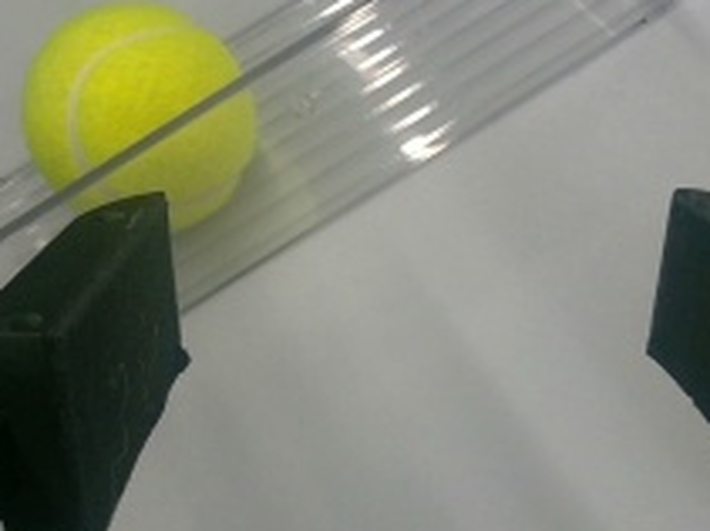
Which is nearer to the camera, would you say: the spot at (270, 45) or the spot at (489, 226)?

spot at (489, 226)

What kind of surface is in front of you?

It is a plain, smooth, pale grey or white surface.

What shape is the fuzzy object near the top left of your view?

Round, like a sphere

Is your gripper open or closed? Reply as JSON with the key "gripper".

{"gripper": "open"}

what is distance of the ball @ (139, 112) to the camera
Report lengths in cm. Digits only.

19.1

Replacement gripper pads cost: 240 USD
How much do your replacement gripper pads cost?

240 USD

